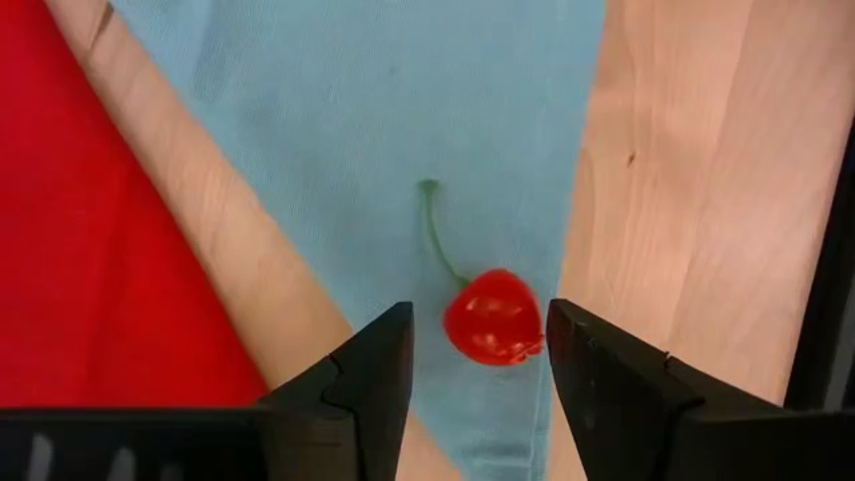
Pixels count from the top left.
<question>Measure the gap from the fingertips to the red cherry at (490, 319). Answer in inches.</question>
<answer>Around 0.3in, I'd say.</answer>
